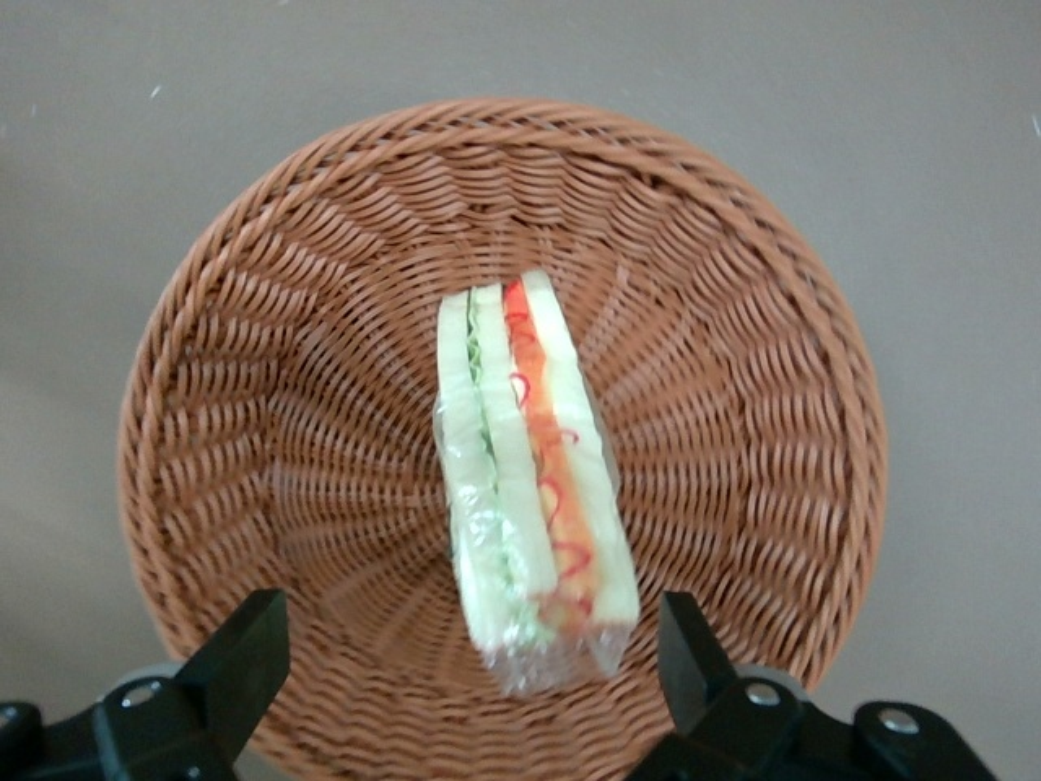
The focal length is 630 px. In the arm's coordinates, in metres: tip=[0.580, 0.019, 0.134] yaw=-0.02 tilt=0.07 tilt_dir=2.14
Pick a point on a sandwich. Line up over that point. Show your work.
Sandwich: at (529, 488)
Where the gripper would land: (482, 583)
Offset right in the picture ≈ 0.013 m
Offset up in the picture ≈ 0.023 m
Picture right, in the arm's axes = (cos(yaw), sin(yaw)) = (cos(-0.02), sin(-0.02)) = (1.000, -0.020)
Picture up, in the arm's axes = (-sin(yaw), cos(yaw)) = (0.020, 1.000)
Move = offset right * picture right + offset up * picture up = 0.013 * (1.000, -0.020) + 0.023 * (0.020, 1.000) = (0.013, 0.023) m
Target = tip + move = (0.580, 0.019) + (0.013, 0.023) = (0.593, 0.042) m
Length of the move = sqrt(0.013^2 + 0.023^2) = 0.026 m
Lined up before moving (within 0.02 m)? 0.026 >= 0.02, so no
